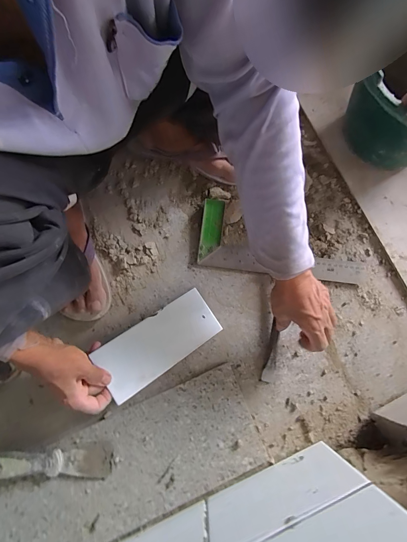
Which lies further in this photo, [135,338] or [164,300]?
[164,300]

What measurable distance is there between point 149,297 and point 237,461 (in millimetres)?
290

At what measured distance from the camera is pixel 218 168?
0.543m

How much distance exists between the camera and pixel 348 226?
54.7 cm

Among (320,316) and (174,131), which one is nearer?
(320,316)

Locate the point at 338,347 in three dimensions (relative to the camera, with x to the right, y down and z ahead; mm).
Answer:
(232, 131, 502)

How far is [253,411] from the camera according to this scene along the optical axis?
470mm

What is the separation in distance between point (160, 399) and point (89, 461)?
129 millimetres

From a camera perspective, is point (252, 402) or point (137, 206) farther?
point (137, 206)

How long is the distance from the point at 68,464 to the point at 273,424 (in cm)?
30.9

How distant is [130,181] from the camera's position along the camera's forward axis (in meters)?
0.565

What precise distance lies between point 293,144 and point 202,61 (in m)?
0.126

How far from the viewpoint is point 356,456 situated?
0.431 metres

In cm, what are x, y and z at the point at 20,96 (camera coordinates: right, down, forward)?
(-13.9, -13.3, 22.4)

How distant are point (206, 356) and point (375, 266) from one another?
0.348 m

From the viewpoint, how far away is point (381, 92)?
40.3cm

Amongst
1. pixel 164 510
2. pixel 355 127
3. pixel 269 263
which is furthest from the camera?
pixel 355 127

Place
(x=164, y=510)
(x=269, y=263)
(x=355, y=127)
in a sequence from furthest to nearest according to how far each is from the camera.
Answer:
(x=355, y=127) → (x=164, y=510) → (x=269, y=263)

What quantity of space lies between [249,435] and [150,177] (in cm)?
48.4

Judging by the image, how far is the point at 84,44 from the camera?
19.7cm

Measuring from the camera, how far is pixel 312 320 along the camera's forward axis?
1.305ft

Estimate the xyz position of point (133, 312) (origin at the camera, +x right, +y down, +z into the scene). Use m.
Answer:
(-0.122, 0.071, 0.513)

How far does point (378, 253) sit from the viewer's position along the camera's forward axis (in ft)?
1.751
